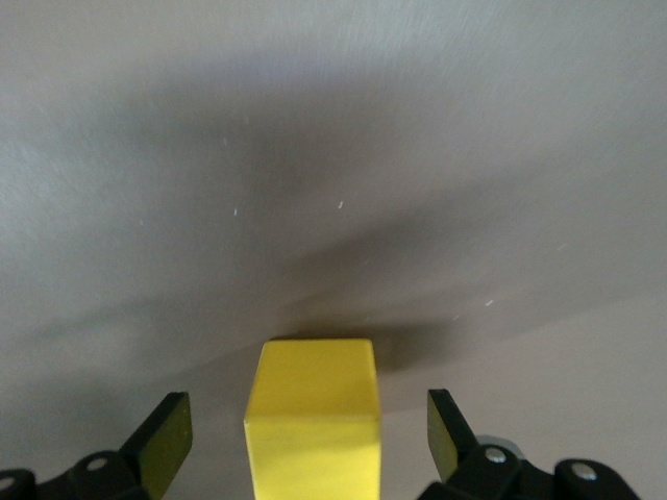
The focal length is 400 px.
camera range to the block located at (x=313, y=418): 15.0 centimeters
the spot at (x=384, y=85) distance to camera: 15.0 centimeters
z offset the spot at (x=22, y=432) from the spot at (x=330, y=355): 3.6 centimeters
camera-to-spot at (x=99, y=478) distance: 9.8 centimeters
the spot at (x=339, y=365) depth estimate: 17.5 centimeters
